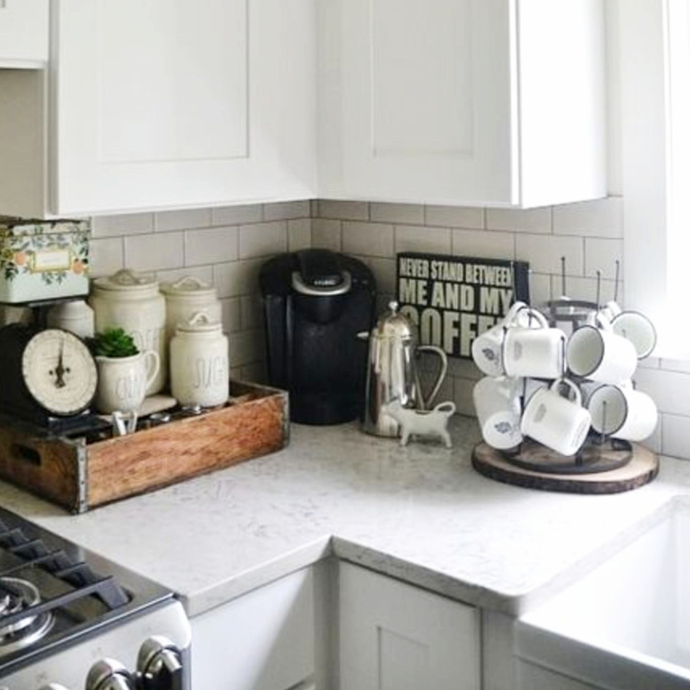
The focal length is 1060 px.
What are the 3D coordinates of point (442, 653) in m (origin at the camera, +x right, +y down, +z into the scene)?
(0.14, 0.45, 1.53)

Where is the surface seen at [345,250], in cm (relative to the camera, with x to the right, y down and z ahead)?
(0, -21, 241)

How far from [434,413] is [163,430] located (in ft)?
1.76

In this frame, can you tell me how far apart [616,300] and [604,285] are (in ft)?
0.12

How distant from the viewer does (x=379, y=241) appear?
2347 mm

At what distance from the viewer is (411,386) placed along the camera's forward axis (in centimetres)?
213

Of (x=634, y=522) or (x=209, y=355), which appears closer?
(x=634, y=522)

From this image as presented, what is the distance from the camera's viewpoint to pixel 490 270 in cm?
215

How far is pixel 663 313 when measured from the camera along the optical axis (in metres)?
1.98

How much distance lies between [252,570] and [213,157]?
74cm

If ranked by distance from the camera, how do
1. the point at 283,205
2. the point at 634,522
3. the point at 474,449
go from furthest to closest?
1. the point at 283,205
2. the point at 474,449
3. the point at 634,522

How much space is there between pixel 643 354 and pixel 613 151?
15.4 inches

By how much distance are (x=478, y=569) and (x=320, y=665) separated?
13.1 inches

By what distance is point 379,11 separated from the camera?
191 cm

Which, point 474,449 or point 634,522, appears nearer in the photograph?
point 634,522

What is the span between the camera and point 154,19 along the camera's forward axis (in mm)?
1725

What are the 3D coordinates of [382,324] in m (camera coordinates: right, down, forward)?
(0.08, -0.04, 2.11)

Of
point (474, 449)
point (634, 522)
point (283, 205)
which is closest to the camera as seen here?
point (634, 522)

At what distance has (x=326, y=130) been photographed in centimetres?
202

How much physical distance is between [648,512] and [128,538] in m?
0.83

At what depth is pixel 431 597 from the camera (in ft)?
5.02

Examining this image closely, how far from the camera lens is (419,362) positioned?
2313mm

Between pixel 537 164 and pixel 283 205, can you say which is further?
pixel 283 205
